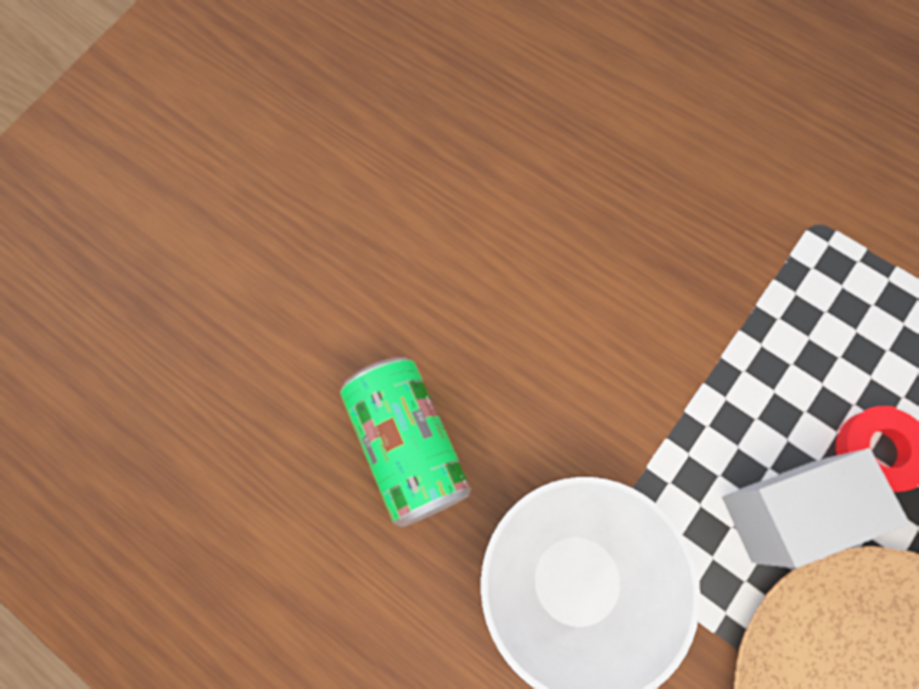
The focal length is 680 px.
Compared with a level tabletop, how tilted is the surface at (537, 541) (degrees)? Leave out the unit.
58
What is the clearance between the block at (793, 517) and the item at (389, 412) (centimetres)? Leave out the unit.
20.4
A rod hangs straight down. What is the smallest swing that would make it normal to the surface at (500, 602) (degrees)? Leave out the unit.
63
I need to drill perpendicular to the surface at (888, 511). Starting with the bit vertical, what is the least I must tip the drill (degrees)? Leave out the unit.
0
